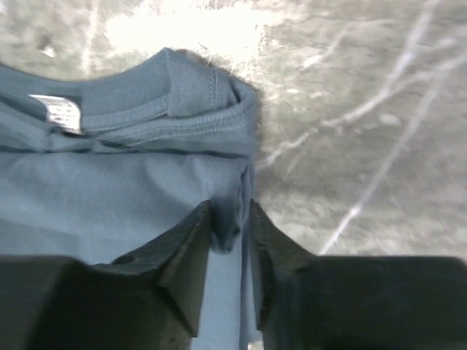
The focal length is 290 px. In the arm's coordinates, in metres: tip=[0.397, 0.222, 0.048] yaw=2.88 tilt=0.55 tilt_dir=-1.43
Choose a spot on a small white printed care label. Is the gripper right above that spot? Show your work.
Small white printed care label: pixel (63, 113)
Spot straight below the gripper: (231, 205)
Offset right in the image ~ -0.115 m
Offset up in the image ~ 0.042 m
Image right, in the arm's axes = (cos(yaw), sin(yaw)) = (cos(2.88), sin(2.88)) = (-0.966, 0.259)
Image up, in the arm's axes = (-sin(yaw), cos(yaw)) = (-0.259, -0.966)
Move = offset right * image right + offset up * image up = -0.115 * (-0.966, 0.259) + 0.042 * (-0.259, -0.966) = (0.100, -0.070) m
New position = tip + move = (0.397, 0.222) + (0.100, -0.070) = (0.497, 0.152) m
Length of the move = sqrt(0.100**2 + (-0.070)**2) = 0.122 m
Lined up (within 0.02 m)? 0.122 >= 0.02, so no
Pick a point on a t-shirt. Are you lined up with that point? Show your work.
T-shirt: pixel (109, 158)
Spot straight below the gripper: (231, 205)
Offset right in the image ~ -0.077 m
Offset up in the image ~ 0.018 m
Image right, in the arm's axes = (cos(yaw), sin(yaw)) = (cos(2.88), sin(2.88)) = (-0.966, 0.259)
Image up, in the arm's axes = (-sin(yaw), cos(yaw)) = (-0.259, -0.966)
Move = offset right * image right + offset up * image up = -0.077 * (-0.966, 0.259) + 0.018 * (-0.259, -0.966) = (0.070, -0.037) m
New position = tip + move = (0.397, 0.222) + (0.070, -0.037) = (0.467, 0.185) m
Length of the move = sqrt(0.070**2 + (-0.037)**2) = 0.079 m
Lined up (within 0.02 m)? 0.079 >= 0.02, so no
